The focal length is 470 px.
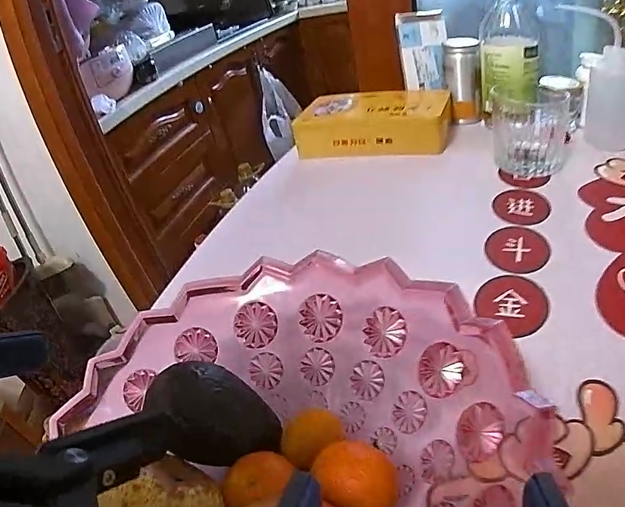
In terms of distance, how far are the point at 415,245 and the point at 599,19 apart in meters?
0.456

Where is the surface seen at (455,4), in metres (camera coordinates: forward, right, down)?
(0.565, 0.171, -0.361)

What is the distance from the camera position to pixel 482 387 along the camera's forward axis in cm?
19.9

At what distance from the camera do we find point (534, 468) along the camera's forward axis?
150 mm

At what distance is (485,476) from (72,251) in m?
1.315

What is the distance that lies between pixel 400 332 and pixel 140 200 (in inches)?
46.99

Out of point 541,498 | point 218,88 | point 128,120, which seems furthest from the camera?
point 218,88

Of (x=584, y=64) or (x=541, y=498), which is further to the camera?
(x=584, y=64)

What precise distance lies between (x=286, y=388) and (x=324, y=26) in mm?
2030

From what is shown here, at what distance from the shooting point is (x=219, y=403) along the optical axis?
231 millimetres

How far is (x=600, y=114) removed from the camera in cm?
45.4

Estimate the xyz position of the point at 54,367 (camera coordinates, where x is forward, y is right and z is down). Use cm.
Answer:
(112.4, -73.3, 26.0)

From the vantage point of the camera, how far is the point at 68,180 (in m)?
1.043

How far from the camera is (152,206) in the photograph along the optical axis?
133.5 centimetres

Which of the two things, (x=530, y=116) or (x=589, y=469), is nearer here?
(x=589, y=469)

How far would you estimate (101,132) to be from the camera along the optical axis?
1046 millimetres

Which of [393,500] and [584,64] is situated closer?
[393,500]

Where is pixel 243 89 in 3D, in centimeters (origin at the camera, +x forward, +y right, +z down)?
(168.9, -28.5, -63.1)

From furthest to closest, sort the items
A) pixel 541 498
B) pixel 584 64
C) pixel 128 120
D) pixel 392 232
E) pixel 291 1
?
1. pixel 291 1
2. pixel 128 120
3. pixel 584 64
4. pixel 392 232
5. pixel 541 498

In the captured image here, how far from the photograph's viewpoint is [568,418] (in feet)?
0.737

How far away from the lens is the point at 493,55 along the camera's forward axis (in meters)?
0.484

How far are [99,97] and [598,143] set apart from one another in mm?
1114

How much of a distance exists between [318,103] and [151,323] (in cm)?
40.6
